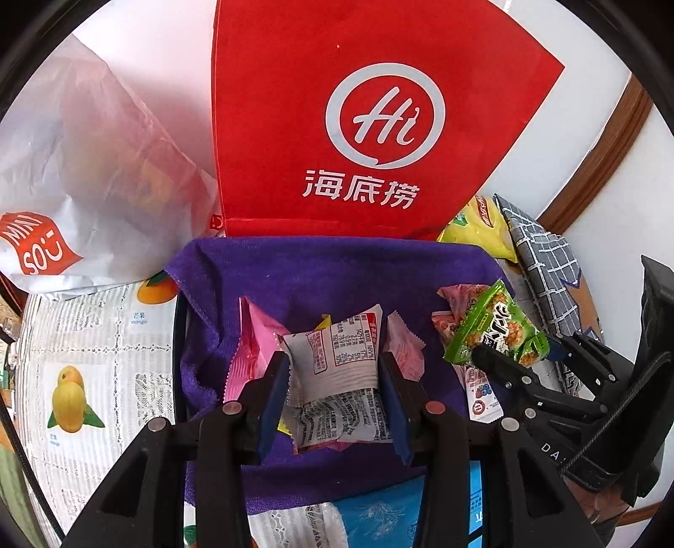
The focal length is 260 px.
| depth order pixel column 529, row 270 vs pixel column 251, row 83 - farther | Pixel column 529, row 270. |
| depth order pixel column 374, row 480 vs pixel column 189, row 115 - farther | Pixel column 189, row 115. |
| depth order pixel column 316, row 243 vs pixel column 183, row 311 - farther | Pixel column 316, row 243. |
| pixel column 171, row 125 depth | 19.1 cm. |
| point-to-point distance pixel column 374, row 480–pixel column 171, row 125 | 36.7 cm. |
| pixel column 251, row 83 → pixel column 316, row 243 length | 14.7 cm. |
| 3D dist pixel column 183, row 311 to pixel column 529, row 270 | 43.3 cm. |
